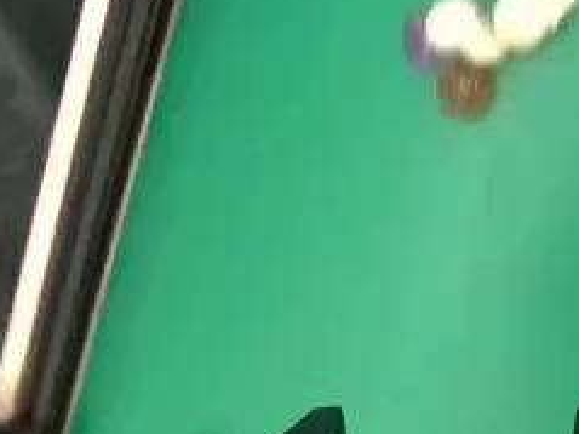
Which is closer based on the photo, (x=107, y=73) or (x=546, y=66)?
(x=546, y=66)

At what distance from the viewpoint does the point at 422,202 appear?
34.6 cm

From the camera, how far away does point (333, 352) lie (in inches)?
14.33

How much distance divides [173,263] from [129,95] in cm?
8.0

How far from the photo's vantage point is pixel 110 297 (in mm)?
406

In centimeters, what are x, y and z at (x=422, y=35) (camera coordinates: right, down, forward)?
(5.7, -7.6, 33.7)

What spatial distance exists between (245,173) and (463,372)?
0.448 ft

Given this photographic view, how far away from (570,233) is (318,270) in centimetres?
11.5

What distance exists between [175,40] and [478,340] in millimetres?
198

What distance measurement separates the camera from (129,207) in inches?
15.74

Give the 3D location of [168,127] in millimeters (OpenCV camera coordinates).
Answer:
(-56, -41, 391)

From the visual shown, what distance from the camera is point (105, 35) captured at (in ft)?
1.25

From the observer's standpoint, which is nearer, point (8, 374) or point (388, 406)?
point (388, 406)

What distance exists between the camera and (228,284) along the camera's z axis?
0.38 m

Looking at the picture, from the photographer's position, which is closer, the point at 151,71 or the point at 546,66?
the point at 546,66

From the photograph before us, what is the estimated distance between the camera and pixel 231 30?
1.236ft

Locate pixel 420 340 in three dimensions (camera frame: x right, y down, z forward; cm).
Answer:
(6.0, 5.6, 34.8)

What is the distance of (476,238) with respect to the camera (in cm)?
33.8

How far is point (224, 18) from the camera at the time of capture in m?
0.38

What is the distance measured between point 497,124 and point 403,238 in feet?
0.21

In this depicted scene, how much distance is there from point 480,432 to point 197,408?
0.463 ft
